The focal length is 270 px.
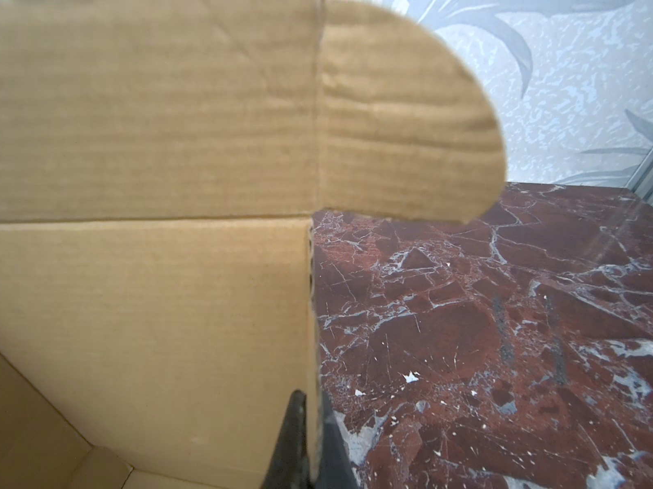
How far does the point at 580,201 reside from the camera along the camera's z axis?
49.5cm

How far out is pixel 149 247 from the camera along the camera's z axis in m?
0.069

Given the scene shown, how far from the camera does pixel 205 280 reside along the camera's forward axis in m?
0.075

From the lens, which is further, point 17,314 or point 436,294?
point 436,294

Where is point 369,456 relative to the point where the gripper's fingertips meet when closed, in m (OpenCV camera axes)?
(0.041, 0.099, 0.116)

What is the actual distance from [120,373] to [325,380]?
18.0cm

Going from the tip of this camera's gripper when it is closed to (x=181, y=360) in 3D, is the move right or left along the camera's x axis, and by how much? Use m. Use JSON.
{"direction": "left", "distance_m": 0.044}

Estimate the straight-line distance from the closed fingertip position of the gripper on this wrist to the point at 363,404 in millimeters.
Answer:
168

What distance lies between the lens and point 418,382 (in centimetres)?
25.4

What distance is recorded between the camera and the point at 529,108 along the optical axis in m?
0.511

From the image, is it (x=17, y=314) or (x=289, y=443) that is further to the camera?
(x=17, y=314)

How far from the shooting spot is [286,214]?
62mm

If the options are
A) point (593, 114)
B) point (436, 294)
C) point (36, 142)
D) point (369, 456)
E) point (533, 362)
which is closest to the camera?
point (36, 142)

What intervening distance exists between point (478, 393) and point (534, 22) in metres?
0.512

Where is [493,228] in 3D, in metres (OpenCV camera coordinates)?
(0.246, -0.022, 0.433)

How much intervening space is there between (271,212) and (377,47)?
1.39 inches

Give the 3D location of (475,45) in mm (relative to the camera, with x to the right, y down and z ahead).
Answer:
(238, -301, 470)

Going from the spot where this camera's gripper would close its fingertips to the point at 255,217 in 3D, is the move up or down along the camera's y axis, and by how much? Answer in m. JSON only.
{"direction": "up", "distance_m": 0.057}

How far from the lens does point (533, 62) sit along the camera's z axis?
0.475 metres

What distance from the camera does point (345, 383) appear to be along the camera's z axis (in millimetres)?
250

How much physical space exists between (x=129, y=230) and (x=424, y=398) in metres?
0.256

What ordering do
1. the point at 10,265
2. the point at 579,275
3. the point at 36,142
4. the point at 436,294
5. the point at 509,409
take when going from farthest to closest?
the point at 579,275 → the point at 436,294 → the point at 509,409 → the point at 10,265 → the point at 36,142

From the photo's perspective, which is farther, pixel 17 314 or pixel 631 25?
pixel 631 25

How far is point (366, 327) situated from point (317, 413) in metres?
0.226

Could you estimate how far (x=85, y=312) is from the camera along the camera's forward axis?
0.086 meters

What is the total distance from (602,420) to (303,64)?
33.5 centimetres

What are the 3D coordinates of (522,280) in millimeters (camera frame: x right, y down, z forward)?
(234, 41, 354)
